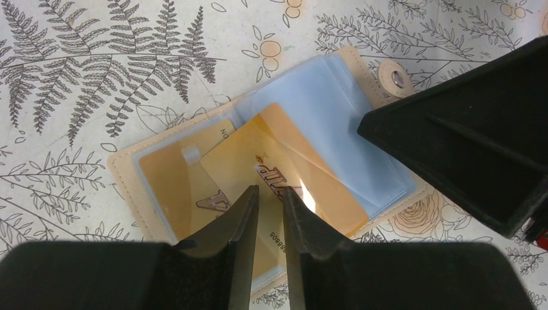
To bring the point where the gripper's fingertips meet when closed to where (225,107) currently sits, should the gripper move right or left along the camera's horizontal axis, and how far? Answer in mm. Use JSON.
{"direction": "left", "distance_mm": 26}

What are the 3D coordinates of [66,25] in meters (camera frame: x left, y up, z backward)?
(0.121, 0.077, -0.159)

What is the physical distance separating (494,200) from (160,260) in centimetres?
11.4

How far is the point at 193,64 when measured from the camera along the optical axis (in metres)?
0.164

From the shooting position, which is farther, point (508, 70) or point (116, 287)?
point (508, 70)

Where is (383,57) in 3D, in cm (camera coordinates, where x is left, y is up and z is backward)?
(-7.0, 6.5, -17.8)

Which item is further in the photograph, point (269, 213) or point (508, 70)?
point (269, 213)

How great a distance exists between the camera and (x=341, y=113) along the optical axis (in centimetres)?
16.5

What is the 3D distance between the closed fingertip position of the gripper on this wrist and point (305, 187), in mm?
19

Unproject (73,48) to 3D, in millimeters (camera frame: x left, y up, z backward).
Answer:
(116, 63, -158)

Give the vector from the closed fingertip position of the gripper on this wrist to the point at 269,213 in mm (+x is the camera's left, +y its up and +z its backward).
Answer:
(1, -12, -3)

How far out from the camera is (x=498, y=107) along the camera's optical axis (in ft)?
0.331

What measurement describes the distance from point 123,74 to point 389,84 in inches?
5.80

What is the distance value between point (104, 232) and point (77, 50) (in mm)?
105

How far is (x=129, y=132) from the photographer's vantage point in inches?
6.15

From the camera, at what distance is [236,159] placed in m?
0.152

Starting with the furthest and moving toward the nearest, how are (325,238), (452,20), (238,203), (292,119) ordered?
(452,20) → (292,119) → (238,203) → (325,238)

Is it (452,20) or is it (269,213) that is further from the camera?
(452,20)

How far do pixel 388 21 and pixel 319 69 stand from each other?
6.1 centimetres

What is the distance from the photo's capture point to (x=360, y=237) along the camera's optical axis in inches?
6.41

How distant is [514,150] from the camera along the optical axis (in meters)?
0.096

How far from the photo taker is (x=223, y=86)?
0.165 m

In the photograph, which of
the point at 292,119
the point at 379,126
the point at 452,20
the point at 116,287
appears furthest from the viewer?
the point at 452,20

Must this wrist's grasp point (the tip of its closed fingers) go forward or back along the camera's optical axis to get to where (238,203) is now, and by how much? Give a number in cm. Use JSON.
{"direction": "back", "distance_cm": 3.2}

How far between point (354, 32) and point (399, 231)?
127 millimetres

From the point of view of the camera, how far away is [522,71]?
9.6cm

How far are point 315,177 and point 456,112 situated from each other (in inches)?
2.87
